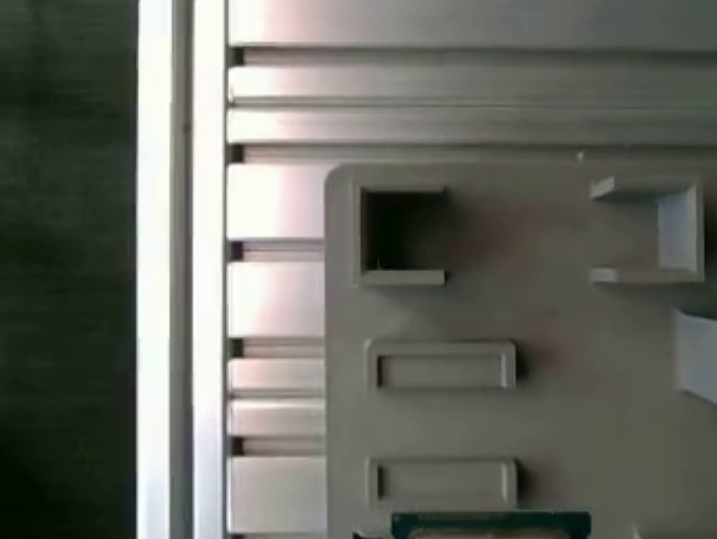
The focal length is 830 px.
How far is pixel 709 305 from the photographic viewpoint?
324mm

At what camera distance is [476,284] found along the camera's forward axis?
332 mm

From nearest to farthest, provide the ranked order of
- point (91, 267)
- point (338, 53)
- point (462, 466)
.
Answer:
point (462, 466), point (338, 53), point (91, 267)

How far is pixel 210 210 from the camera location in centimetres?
34.7

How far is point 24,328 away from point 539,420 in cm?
105.5

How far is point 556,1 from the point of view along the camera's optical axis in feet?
1.094

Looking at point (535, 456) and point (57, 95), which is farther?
point (57, 95)

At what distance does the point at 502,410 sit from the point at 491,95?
128 millimetres

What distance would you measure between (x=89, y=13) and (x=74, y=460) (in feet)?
2.096

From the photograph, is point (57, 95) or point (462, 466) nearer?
point (462, 466)

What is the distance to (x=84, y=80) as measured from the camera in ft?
4.019

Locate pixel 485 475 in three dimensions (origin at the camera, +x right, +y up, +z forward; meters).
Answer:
(0.050, -0.080, 0.322)

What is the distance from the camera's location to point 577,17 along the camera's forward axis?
0.333 meters

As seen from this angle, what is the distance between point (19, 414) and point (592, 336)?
108.6 cm

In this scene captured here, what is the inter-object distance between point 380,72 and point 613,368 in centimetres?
15.4

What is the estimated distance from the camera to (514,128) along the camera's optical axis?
1.102 feet

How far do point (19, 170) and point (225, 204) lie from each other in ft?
3.255

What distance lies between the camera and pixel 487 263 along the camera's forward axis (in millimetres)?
331

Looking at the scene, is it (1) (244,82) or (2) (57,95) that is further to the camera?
(2) (57,95)

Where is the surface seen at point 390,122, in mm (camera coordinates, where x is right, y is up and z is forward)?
(14, 60, 340)

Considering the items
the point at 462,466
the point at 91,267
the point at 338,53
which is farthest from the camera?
the point at 91,267

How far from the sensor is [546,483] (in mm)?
330

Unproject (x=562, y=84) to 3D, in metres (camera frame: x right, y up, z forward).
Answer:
(0.085, 0.076, 0.335)
